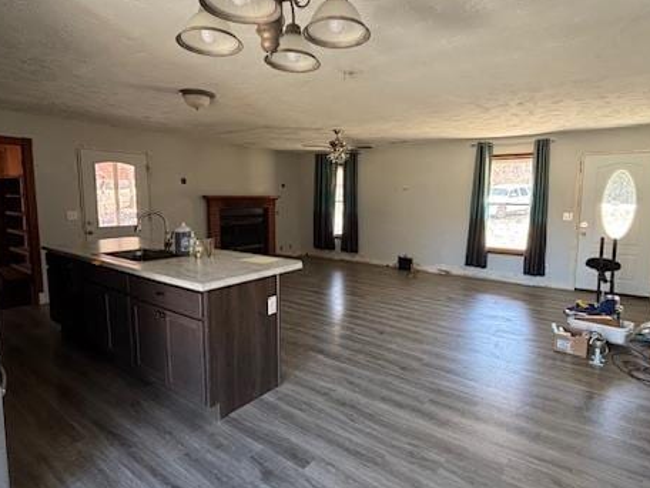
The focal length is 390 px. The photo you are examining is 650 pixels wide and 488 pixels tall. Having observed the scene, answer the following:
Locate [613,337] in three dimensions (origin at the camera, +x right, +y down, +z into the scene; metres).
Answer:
(2.71, 0.87, 3.54)

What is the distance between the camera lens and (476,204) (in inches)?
256

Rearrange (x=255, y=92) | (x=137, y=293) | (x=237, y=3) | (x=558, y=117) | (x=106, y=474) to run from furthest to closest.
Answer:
(x=558, y=117), (x=255, y=92), (x=137, y=293), (x=106, y=474), (x=237, y=3)

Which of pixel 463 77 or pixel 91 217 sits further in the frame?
pixel 91 217

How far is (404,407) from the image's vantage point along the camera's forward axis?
2704mm

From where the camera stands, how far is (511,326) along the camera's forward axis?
4.26 m

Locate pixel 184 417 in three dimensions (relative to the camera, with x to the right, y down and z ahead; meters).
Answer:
(-0.90, 1.13, 2.63)

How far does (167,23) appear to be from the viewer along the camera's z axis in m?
2.27

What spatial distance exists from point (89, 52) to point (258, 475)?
9.45 ft

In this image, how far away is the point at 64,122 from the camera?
5296 mm

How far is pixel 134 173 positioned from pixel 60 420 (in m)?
4.27

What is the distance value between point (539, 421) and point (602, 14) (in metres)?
2.40

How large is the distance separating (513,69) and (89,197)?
17.9ft

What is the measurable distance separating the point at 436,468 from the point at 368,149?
653cm

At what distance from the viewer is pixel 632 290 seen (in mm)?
5411

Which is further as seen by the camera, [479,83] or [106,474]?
[479,83]

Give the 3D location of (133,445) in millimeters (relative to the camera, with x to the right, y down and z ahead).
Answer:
(-1094, 1160, 2343)

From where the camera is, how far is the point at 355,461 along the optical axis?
7.11 feet

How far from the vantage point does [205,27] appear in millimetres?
1486

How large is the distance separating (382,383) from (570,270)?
4.42 meters

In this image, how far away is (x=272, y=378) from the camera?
2964 millimetres

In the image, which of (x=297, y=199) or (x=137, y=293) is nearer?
(x=137, y=293)

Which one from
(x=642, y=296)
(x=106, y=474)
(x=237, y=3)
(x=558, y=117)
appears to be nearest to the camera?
(x=237, y=3)
